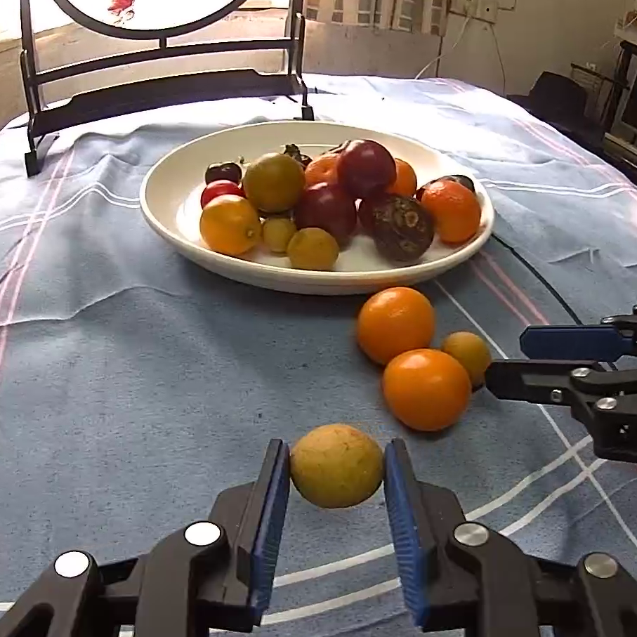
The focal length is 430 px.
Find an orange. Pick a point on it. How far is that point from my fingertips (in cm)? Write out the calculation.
Where the fingertips would meet: pixel (334, 459), depth ≈ 13.1 cm
Orange: pixel (396, 318), depth ≈ 19.6 cm
Ahead = object depth - fingertip depth = 19.6 - 13.1 = 6.5 cm
Right of the fingertips ≈ 2.8 cm
Down from the fingertips ≈ -4.8 cm
Distance = √(ahead² + right² + down²) = √(6.5² + 2.8² + (-4.8)²) = 8.6 cm
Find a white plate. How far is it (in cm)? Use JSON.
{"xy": [173, 185], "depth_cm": 29.7}
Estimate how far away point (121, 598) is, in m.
0.062
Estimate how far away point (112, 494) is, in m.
0.153
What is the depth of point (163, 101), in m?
0.448
